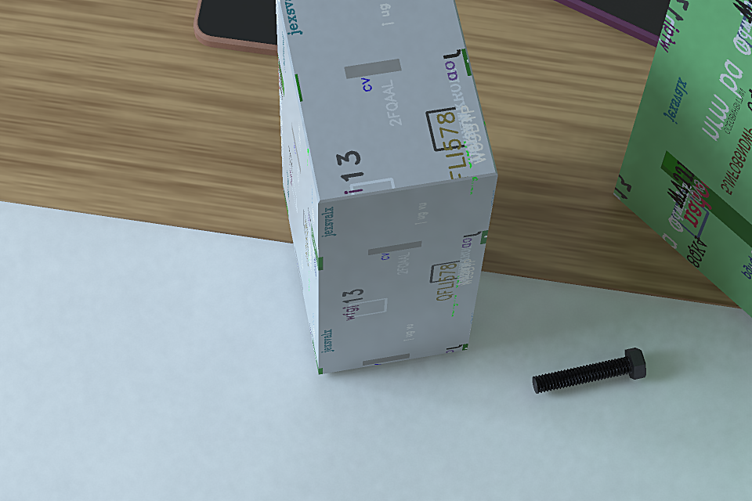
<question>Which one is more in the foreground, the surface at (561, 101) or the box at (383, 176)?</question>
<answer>the box at (383, 176)</answer>
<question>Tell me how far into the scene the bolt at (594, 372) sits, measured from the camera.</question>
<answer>about 83.5 centimeters</answer>
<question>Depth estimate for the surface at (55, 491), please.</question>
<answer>about 81.6 centimeters</answer>
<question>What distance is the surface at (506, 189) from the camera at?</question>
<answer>about 88.1 centimeters</answer>
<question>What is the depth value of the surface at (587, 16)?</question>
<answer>about 92.0 centimeters</answer>
